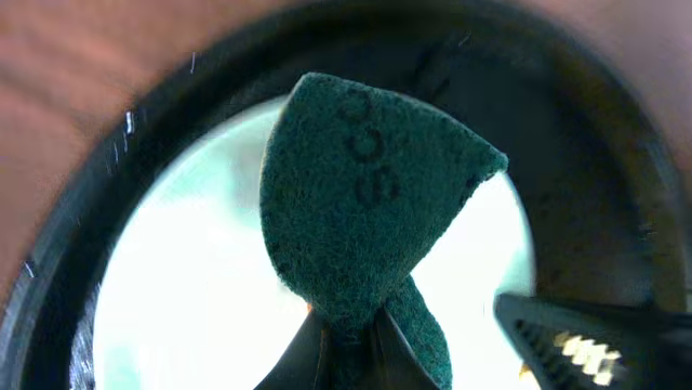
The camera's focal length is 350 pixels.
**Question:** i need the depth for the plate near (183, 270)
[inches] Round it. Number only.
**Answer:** 6

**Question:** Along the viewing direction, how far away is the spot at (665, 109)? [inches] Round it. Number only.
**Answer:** 9

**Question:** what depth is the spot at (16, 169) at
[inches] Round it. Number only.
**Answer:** 5

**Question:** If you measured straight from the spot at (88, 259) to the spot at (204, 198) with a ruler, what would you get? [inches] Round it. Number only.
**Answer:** 2

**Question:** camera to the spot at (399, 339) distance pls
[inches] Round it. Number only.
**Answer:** 3

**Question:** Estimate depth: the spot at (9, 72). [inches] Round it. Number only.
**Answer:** 5

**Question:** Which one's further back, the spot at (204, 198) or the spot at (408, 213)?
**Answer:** spot at (204, 198)

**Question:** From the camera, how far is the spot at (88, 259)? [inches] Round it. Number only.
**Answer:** 5

